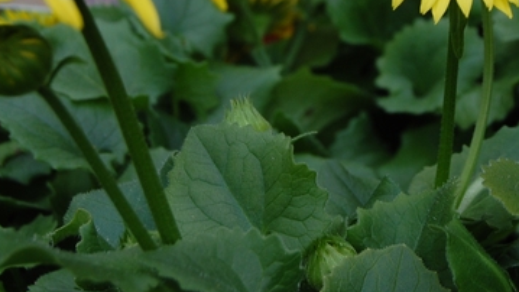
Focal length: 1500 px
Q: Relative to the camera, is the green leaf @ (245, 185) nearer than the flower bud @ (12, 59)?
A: no
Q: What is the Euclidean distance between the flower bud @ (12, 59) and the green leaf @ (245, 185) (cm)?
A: Somewhere around 6.0 centimeters.
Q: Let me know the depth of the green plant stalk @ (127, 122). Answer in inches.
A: It's about 9.5 inches away.
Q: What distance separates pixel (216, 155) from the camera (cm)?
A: The camera is 27.7 centimeters from pixel (216, 155).
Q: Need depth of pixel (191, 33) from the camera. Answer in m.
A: Estimated at 0.392 meters.
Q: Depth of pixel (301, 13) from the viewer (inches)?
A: Approximately 16.6 inches.
